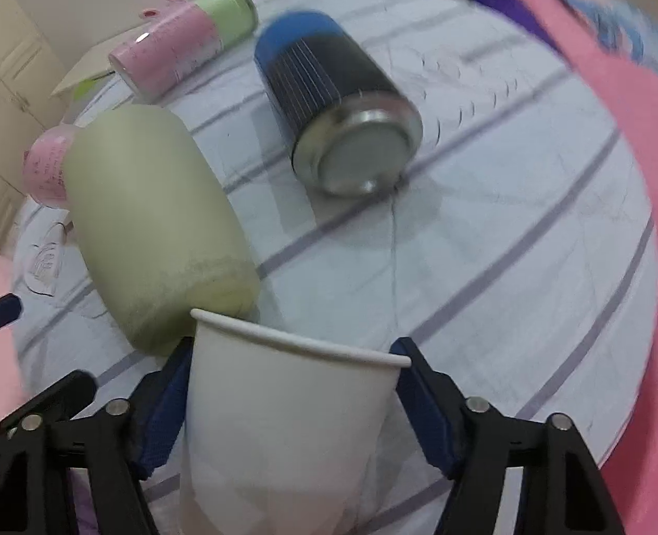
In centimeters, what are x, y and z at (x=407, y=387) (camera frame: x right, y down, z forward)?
(2.6, 3.9, 9.9)

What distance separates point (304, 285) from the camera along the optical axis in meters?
0.147

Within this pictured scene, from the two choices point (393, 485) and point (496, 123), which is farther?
point (496, 123)

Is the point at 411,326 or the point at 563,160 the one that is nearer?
the point at 411,326

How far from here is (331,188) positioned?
0.148 meters

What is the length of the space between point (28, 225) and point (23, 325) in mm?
103

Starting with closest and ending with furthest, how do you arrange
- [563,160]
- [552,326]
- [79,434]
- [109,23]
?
1. [79,434]
2. [552,326]
3. [563,160]
4. [109,23]

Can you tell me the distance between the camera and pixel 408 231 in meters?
0.150

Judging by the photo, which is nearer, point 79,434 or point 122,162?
point 79,434

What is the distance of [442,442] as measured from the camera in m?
0.070

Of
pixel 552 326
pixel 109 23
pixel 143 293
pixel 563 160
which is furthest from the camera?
pixel 109 23

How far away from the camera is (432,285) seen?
0.452ft

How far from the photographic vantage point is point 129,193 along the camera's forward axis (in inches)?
3.93

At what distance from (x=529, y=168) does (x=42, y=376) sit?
330 mm

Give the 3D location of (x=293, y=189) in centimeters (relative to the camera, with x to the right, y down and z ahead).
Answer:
(-1.9, -4.2, 16.9)

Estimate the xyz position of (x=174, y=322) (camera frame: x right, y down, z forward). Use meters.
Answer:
(-0.052, 0.019, 0.098)

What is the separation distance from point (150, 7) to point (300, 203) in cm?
152.1

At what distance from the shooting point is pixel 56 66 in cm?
105.6

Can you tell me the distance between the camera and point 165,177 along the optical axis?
0.349 feet

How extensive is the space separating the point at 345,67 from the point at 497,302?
0.122 metres

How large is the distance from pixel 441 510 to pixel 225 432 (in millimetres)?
95

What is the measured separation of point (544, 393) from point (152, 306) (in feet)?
0.519

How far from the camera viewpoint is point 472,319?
129 mm
